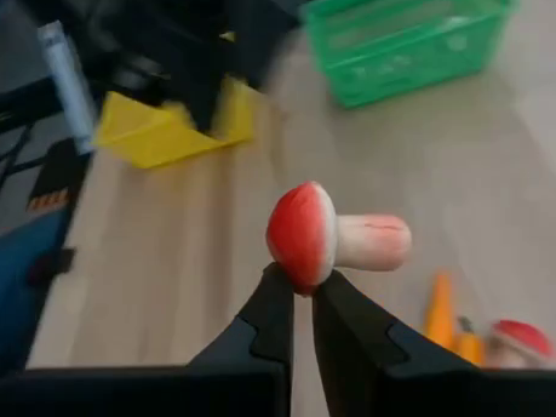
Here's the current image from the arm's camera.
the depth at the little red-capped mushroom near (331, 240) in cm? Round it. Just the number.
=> 10
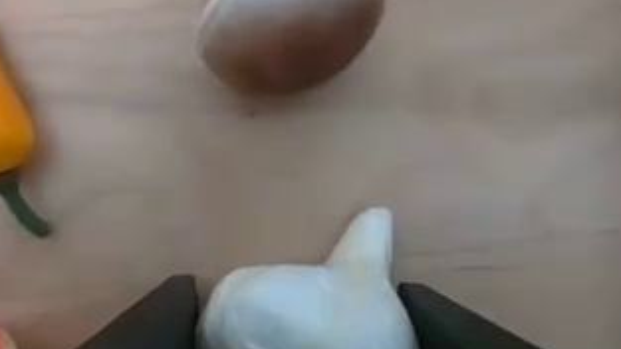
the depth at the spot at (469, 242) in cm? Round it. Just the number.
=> 11
